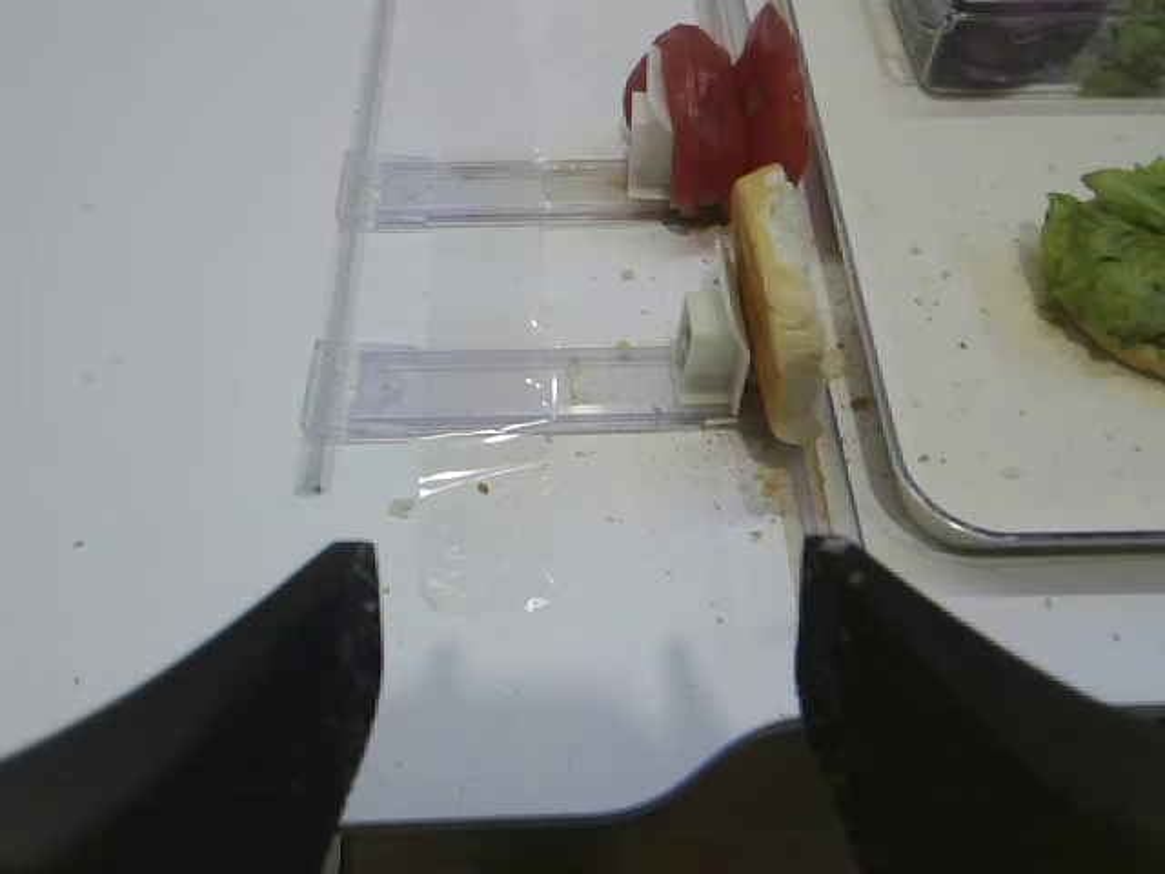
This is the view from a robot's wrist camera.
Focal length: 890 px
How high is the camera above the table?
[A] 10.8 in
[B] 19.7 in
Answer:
[A] 10.8 in
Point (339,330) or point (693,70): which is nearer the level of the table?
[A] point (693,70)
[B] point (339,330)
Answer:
[B] point (339,330)
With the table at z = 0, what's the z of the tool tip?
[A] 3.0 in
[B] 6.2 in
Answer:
[B] 6.2 in
